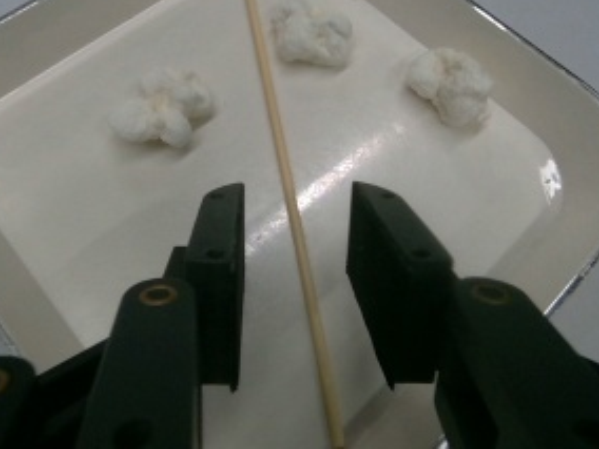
Query: With a dark bar growing down from the image's top, would the thin wooden skewer at (x=311, y=302) stay uncovered longer than the white cotton tuft at (x=311, y=32)? Return JSON.
Result: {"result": "yes"}
Query: Would a gripper nudging the shallow white tray at (x=55, y=207) straight to the image's closest side edge push it left or right? Return JSON.
Result: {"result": "left"}
Query: Sliding a ruler held flat across the picture from its bottom edge upward, which of the thin wooden skewer at (x=311, y=302) or the white cotton tuft at (x=311, y=32) does the ruler reach first? Return JSON.
Result: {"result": "the thin wooden skewer"}
